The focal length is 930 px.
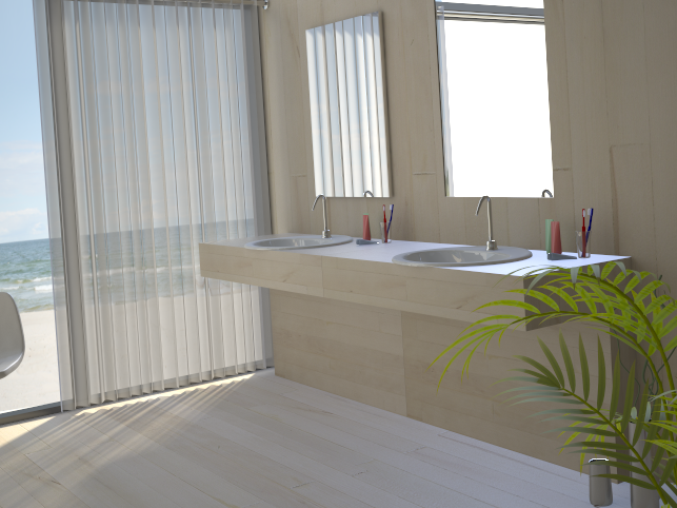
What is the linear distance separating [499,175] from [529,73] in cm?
44

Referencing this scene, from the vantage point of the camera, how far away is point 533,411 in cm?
354

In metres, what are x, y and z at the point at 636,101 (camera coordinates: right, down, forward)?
(1.03, -0.52, 3.11)

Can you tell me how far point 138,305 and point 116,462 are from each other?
3.70 ft

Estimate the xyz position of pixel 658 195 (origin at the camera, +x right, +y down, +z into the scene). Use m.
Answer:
(1.09, -0.20, 3.09)

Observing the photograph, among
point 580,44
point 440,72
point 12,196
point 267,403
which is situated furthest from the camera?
point 12,196

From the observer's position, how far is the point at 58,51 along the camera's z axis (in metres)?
4.59

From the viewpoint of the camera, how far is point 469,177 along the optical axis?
3.90 metres

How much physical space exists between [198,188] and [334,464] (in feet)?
6.21

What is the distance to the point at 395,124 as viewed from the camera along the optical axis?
4.29 meters

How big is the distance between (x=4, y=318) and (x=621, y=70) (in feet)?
9.37

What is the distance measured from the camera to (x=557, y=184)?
347cm

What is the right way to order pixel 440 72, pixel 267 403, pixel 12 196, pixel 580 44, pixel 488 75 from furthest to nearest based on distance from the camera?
1. pixel 12 196
2. pixel 267 403
3. pixel 440 72
4. pixel 488 75
5. pixel 580 44

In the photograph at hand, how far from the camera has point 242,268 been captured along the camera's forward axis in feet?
15.0

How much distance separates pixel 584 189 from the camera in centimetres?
336

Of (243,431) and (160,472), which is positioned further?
(243,431)

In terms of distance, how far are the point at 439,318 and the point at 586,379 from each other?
2163 mm

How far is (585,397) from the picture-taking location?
1.79m

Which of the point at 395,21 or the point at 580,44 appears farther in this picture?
the point at 395,21

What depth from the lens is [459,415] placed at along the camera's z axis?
3.92 m

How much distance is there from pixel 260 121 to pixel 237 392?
57.6 inches

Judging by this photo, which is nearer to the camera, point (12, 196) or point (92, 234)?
point (92, 234)

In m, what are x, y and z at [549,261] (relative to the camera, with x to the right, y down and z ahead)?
(0.74, 0.03, 3.24)
